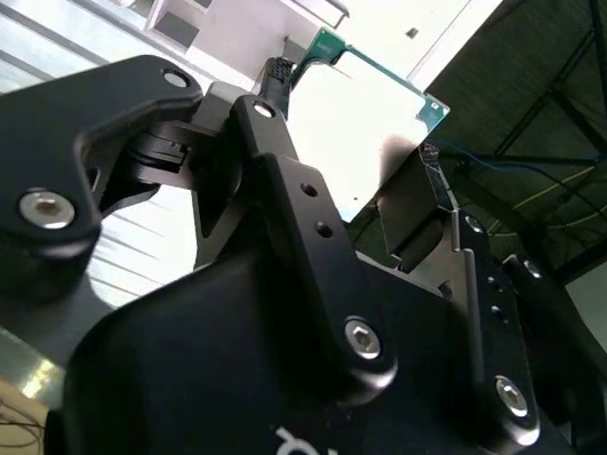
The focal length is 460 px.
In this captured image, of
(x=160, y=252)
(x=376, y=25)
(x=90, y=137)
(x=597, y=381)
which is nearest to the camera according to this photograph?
(x=90, y=137)

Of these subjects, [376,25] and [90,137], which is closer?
[90,137]

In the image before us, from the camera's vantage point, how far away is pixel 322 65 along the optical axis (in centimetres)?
14.0

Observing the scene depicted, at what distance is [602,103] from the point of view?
1.236 metres

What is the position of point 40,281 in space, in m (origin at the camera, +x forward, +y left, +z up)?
(0.063, 0.036, -0.008)

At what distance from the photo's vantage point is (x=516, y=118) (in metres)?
1.283

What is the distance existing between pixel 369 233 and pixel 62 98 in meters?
1.375

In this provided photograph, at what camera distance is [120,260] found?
1.771 feet

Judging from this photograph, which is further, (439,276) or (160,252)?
(160,252)

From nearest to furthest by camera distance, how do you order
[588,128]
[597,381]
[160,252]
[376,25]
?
[597,381] < [376,25] < [160,252] < [588,128]

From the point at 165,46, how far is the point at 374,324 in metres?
0.364

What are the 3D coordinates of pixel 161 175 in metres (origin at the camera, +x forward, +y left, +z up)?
(0.115, 0.036, 0.013)

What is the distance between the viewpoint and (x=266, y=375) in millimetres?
66

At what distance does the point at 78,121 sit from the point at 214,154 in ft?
0.126

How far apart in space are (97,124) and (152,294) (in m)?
0.035

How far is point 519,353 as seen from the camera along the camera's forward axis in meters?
0.089

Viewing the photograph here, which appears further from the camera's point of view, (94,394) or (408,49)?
(408,49)

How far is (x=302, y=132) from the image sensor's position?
14.8 cm

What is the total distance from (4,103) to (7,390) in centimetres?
112.9

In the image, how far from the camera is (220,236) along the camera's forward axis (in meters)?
0.110

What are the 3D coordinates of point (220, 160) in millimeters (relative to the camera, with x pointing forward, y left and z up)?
(115, 21, 17)

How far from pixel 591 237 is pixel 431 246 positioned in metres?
1.746

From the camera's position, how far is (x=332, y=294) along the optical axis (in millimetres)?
74
